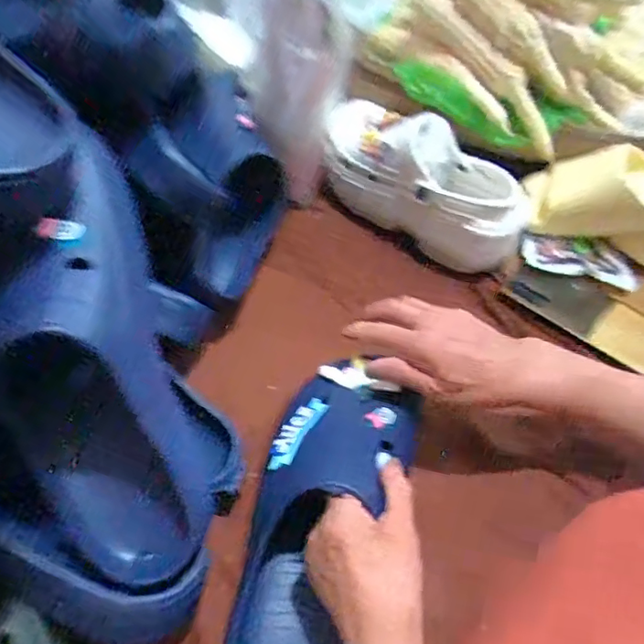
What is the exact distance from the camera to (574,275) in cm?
59.1

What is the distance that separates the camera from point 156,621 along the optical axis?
364 millimetres

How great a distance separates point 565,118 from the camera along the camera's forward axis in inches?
24.32

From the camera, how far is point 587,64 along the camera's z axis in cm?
62.8

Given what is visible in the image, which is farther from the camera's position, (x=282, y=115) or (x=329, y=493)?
(x=282, y=115)

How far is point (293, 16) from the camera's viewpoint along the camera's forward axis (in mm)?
472

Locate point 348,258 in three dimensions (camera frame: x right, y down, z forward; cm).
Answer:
(3.0, -7.0, 62.0)

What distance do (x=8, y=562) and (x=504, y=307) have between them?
460 millimetres

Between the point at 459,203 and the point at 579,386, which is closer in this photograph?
the point at 579,386

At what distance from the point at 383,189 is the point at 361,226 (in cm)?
5.9

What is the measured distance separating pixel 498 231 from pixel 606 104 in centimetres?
23.8

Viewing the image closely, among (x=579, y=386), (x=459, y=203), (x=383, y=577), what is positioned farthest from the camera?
(x=459, y=203)

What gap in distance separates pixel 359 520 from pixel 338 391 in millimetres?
127

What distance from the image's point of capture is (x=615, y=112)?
25.47 inches

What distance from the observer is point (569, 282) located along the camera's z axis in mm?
585

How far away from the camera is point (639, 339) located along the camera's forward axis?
553mm

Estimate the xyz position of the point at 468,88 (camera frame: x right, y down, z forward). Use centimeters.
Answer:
(15.0, -23.9, 57.8)

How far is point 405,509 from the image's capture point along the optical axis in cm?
36.6

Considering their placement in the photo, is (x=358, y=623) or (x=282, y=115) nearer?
(x=358, y=623)

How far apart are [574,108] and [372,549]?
0.527m

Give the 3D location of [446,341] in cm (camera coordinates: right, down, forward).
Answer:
(9.3, 1.5, 42.2)

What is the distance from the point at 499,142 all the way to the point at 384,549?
1.512 feet

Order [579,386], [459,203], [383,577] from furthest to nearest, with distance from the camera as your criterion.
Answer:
[459,203]
[579,386]
[383,577]
